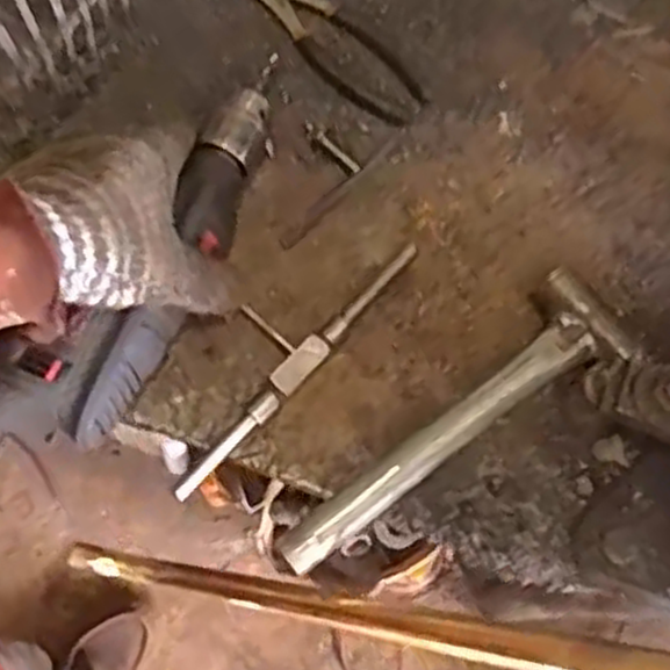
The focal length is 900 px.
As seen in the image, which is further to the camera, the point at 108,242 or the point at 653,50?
the point at 653,50

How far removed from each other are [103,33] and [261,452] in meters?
0.315

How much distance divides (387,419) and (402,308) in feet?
0.235

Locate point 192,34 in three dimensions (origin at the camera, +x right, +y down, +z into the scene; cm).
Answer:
(-9.4, -20.0, 57.6)

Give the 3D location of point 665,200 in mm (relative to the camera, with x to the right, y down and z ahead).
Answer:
(213, -89, 602)

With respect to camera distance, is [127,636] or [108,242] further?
[127,636]

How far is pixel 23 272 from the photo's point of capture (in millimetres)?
410

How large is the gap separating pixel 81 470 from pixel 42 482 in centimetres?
6.0

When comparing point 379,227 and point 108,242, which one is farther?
point 379,227

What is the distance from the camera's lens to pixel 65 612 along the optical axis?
1.297 meters

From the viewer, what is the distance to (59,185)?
0.442 metres

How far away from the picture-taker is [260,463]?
53.1 cm

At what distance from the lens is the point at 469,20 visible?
0.629 m

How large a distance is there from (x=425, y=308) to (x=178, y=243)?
173 millimetres

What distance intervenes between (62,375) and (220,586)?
168 mm

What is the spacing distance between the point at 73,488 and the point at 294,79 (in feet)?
2.965

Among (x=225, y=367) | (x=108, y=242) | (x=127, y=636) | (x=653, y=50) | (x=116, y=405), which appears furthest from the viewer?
(x=127, y=636)

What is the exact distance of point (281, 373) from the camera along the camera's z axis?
525 mm

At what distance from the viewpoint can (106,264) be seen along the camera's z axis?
438mm

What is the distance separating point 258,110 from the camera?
1.832 feet

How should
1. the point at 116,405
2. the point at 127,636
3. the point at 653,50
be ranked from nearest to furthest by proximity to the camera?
the point at 116,405 < the point at 653,50 < the point at 127,636

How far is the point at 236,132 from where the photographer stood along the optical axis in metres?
0.544

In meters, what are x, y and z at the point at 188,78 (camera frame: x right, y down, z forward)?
(-0.098, -0.171, 0.582)
